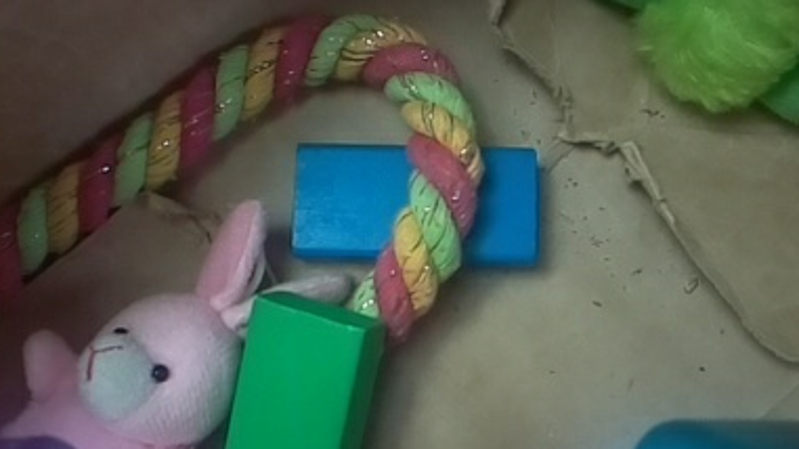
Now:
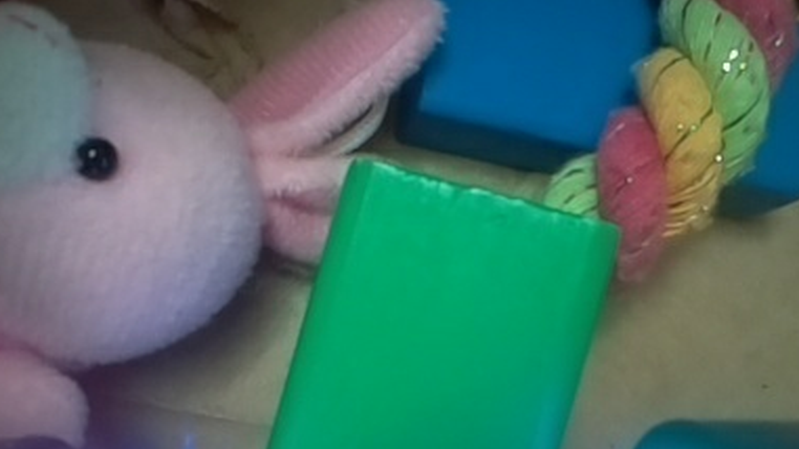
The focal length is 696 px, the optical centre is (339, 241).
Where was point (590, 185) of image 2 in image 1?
[372, 287]
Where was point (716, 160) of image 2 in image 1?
[425, 269]
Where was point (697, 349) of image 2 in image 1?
[500, 354]
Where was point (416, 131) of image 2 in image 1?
[304, 258]
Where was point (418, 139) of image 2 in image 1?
[309, 260]
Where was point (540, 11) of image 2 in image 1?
[354, 185]
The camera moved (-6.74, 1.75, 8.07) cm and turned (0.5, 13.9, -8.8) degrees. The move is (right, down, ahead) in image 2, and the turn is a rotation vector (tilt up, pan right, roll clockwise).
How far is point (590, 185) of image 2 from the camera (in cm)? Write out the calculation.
Same point in image 1: (372, 287)
Lens distortion: small
With the camera's turn undone = (372, 287) rotated by (-0.5, -13.9, 8.8) degrees = (194, 285)
Disparity in x = 194 − 590 = -396 px
Pixels from centre = 194 − 339 = -145 px
Depth = (focal length × move right − pixels from centre × move ahead) ÷ disparity = (696 × (-6.74) − (-145) × 8.07) ÷ (-396) = (-4691.04 − (-1170.15)) ÷ (-396) = -3520.89 ÷ (-396) = 8.9 cm
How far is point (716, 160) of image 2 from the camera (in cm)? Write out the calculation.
Same point in image 1: (425, 269)
Lens distortion: too large to triangulate
Depth by eye ≈ 8.5 cm
